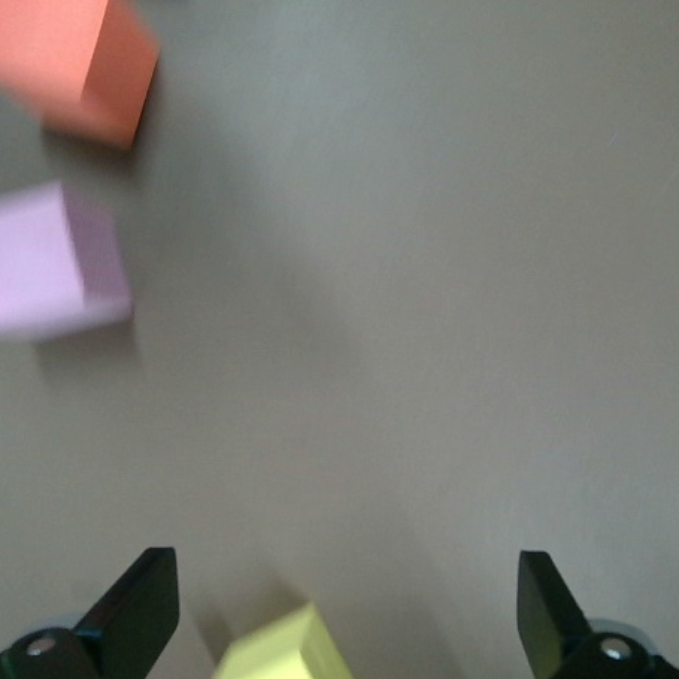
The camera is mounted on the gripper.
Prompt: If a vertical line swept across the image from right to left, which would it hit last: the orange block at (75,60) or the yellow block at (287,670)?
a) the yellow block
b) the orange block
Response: b)

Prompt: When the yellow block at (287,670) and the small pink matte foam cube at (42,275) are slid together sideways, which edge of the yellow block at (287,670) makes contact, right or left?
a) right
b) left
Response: b)

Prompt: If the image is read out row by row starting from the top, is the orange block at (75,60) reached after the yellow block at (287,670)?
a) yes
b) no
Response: b)

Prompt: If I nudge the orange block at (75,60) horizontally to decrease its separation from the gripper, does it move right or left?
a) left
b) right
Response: b)

